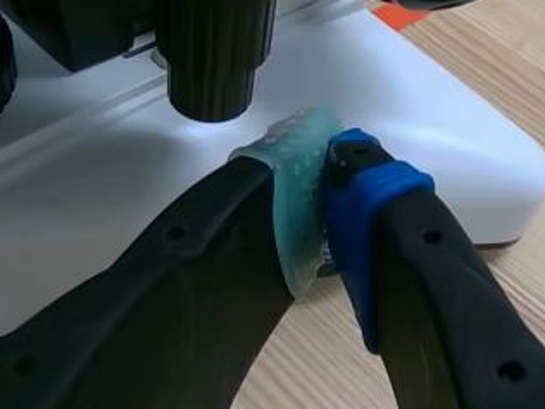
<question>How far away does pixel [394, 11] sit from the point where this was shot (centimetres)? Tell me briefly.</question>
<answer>Relative to the camera, pixel [394, 11] sits at a depth of 35.8 centimetres.</answer>
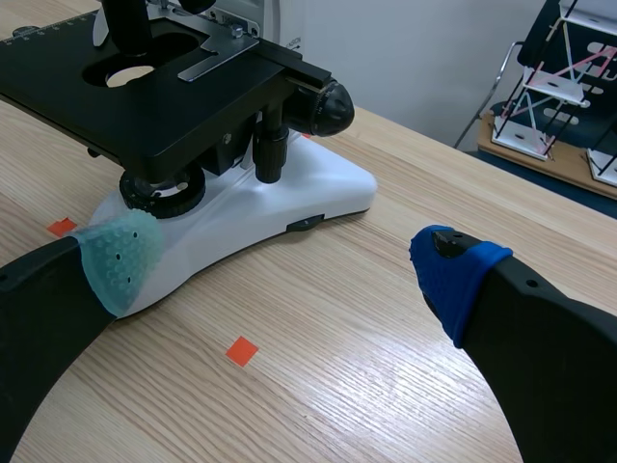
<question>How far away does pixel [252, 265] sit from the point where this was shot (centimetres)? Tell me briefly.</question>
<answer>Relative to the camera, pixel [252, 265] sits at a depth of 36.5 centimetres.</answer>
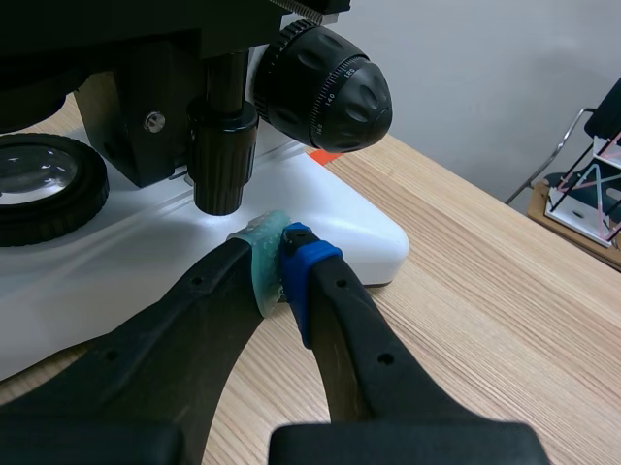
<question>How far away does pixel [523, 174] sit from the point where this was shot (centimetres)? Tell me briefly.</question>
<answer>Relative to the camera, pixel [523, 174] sits at a depth of 115.6 centimetres.</answer>
